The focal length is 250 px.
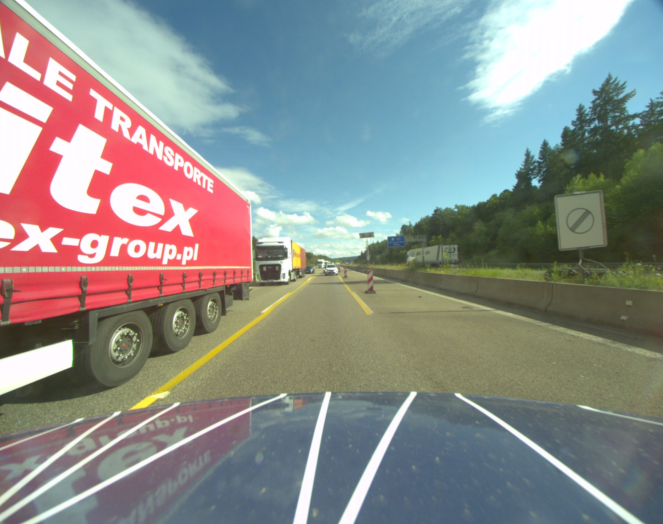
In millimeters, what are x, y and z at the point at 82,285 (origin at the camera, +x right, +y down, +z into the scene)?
(-2778, 260, 2774)

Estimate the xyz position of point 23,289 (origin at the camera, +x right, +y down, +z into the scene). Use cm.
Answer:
(-277, 25, 223)

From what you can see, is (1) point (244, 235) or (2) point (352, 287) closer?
(1) point (244, 235)

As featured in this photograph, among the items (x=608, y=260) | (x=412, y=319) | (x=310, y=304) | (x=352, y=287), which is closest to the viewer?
(x=412, y=319)

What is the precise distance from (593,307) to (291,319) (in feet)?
25.1

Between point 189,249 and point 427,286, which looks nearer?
point 189,249

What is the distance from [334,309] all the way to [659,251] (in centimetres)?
3140

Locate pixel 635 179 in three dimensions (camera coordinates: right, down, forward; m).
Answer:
(25.72, -6.93, 21.80)

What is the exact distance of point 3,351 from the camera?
2.37 m

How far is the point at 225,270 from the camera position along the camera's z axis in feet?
21.7

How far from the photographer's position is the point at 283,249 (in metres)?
19.5

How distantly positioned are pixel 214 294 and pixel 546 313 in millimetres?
8946

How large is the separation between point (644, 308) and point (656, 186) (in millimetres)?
25554

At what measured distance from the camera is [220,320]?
6589 millimetres

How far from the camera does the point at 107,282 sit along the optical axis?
307 centimetres

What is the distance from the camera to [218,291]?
6.17 meters

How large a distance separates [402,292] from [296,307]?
6.26 metres

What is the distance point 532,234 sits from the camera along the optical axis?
32516mm

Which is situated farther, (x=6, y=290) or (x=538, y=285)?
(x=538, y=285)

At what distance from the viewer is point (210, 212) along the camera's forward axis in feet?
19.3

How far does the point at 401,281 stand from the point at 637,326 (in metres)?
15.4

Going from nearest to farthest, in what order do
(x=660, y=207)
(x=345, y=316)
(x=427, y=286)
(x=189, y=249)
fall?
(x=189, y=249)
(x=345, y=316)
(x=427, y=286)
(x=660, y=207)

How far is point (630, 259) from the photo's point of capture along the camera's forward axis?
946 inches
